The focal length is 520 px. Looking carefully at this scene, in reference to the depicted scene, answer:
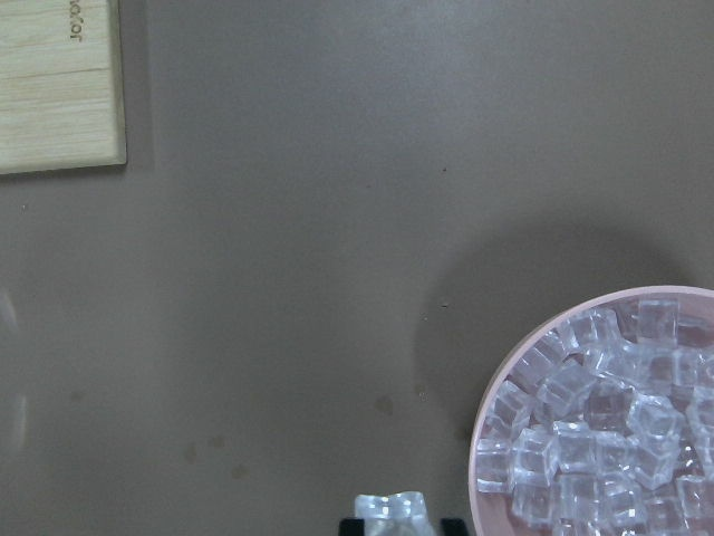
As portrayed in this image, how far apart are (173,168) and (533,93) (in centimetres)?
26.2

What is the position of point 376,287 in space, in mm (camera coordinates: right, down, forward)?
(13, 15, 366)

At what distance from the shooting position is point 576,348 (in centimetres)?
28.2

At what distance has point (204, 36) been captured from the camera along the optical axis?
37.4cm

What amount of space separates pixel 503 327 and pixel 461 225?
7.8 cm

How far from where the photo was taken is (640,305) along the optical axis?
274 millimetres

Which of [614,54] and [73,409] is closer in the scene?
[614,54]

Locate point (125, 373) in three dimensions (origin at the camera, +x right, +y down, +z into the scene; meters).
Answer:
(-0.171, 0.078, 0.378)

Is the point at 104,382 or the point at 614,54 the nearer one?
the point at 614,54

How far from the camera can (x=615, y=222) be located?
0.355m

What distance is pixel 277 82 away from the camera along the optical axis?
1.215 ft

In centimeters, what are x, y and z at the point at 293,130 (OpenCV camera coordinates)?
(-4.6, -9.8, 37.0)

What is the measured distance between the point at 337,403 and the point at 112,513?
0.186 m

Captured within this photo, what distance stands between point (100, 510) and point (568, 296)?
0.372 meters

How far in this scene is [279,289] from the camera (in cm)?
37.1

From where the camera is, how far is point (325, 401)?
0.369 m

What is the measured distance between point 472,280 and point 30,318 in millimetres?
325

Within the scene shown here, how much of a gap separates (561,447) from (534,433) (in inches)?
0.62

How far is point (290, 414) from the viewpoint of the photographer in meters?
0.370

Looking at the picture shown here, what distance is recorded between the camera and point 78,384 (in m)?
0.380
